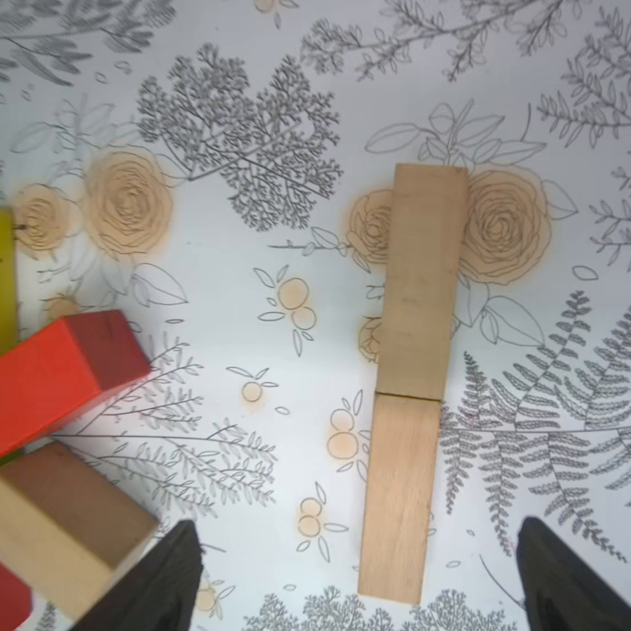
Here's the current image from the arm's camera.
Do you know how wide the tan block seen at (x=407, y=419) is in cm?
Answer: 2.4 centimeters.
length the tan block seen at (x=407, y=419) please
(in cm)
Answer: 7.4 centimeters.
